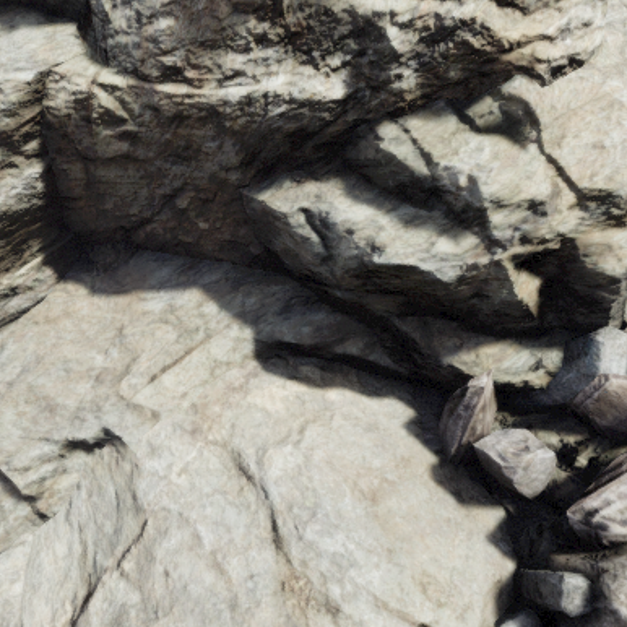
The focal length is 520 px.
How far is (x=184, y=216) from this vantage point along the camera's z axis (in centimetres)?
557

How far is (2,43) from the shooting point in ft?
14.8

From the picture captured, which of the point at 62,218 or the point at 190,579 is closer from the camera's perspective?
the point at 190,579

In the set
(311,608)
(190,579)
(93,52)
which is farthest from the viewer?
(93,52)

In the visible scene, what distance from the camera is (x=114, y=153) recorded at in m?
4.92

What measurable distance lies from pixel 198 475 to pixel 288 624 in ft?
5.43

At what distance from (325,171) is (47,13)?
2873mm

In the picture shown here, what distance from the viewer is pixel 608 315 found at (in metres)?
4.77

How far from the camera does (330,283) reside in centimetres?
539

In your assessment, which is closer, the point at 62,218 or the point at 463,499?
the point at 463,499

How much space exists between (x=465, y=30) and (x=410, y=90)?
1.67 ft

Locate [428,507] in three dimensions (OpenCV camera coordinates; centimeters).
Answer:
(101, 177, 471)

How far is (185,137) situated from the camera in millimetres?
4668

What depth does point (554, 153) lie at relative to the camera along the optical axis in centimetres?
435

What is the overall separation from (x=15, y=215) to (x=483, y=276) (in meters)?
4.49

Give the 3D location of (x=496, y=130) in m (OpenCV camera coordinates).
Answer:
(1.37, -1.38, 4.47)

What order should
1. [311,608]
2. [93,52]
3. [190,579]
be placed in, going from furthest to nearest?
1. [93,52]
2. [190,579]
3. [311,608]

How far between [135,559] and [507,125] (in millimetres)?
4951

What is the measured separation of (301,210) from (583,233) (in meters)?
2.26

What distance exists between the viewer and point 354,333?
578 cm

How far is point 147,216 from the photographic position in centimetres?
566

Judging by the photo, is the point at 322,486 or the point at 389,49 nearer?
the point at 389,49

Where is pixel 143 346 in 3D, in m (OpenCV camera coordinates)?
(-1.96, 0.39, 5.72)
